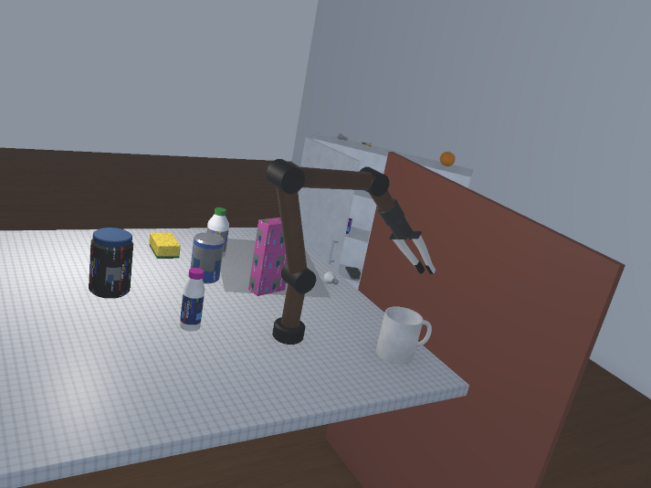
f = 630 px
Range to the sponge at 164,245, in cm? Reply in plain English.
Answer: By my estimate, the sponge at 164,245 is 163 cm from the camera.
How much is the distance from the mug at 401,335 to the can at 207,255, in cm? Reply in plain English.
Answer: distance from the mug at 401,335 to the can at 207,255 is roughly 51 cm
Depth to the mug at 401,335, please. Report lengths in cm. Reply in plain English.
Answer: From where the picture was taken, the mug at 401,335 is about 133 cm away.
How distant is the sponge at 164,245 from pixel 402,309, in cm? Reply in plain English.
Answer: Between pixel 402,309 and the sponge at 164,245, the distance is 65 cm.
